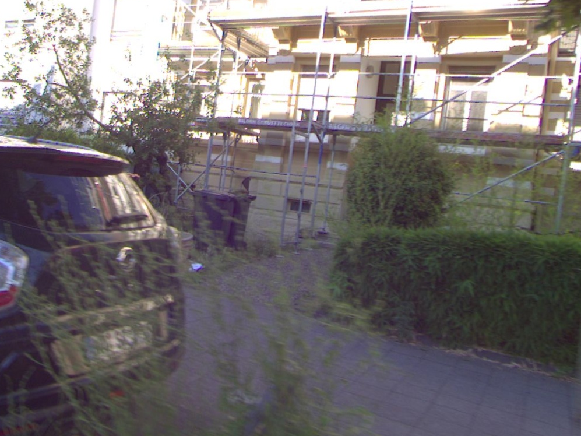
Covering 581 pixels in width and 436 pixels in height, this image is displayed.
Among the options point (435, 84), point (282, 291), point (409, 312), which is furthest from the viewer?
point (435, 84)

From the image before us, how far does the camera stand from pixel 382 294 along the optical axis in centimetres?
647

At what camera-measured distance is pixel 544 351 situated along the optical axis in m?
5.98

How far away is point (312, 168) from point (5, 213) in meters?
11.0

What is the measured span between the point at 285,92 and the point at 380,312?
306 inches

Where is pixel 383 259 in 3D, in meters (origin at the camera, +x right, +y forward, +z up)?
(0.97, 6.47, -0.42)

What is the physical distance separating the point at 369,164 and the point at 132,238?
224 inches

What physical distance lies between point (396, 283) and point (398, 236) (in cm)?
53

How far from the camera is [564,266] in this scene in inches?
230

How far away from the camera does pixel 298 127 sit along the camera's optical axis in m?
12.0

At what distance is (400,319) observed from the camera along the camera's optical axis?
6309 millimetres

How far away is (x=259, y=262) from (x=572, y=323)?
16.3ft

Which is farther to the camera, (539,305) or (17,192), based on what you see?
(539,305)

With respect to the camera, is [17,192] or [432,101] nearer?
[17,192]

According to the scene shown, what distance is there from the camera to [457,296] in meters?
6.17

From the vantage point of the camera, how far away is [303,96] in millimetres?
13427

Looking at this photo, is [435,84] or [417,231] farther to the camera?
[435,84]

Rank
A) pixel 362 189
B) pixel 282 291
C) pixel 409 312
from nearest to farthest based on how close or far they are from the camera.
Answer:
pixel 409 312
pixel 362 189
pixel 282 291

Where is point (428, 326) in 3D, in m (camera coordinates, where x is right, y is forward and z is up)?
(1.41, 6.39, -1.08)

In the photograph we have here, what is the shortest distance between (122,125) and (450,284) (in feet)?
20.6

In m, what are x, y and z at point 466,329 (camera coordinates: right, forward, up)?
(1.73, 6.19, -1.07)

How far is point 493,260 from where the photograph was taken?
239 inches

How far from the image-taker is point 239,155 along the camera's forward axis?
15688mm
